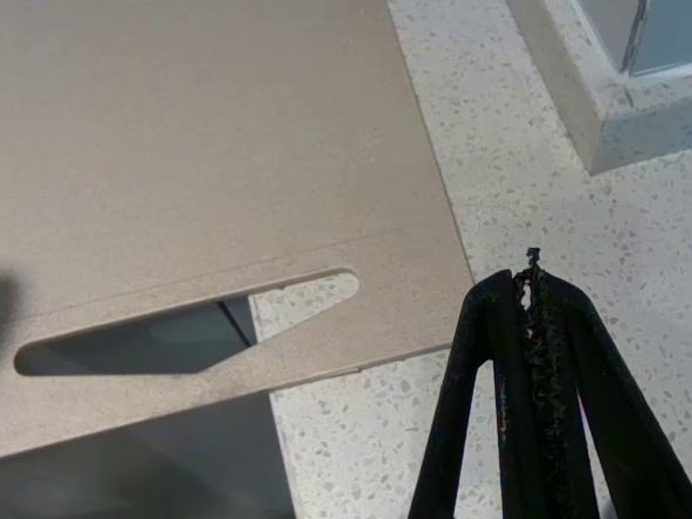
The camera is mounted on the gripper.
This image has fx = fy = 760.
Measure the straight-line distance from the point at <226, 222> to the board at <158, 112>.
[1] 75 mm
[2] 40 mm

[1] 75 mm

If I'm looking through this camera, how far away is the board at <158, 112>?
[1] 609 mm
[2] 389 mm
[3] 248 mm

[2] 389 mm

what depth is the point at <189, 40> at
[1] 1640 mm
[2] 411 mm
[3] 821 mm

[2] 411 mm

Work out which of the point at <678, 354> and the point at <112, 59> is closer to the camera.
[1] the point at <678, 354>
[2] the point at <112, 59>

[1] the point at <678, 354>

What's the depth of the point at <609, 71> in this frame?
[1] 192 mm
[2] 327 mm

[2] 327 mm

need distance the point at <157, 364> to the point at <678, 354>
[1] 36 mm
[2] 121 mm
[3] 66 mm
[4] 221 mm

[4] 221 mm

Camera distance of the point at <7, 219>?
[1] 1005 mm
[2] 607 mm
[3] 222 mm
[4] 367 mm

[4] 367 mm

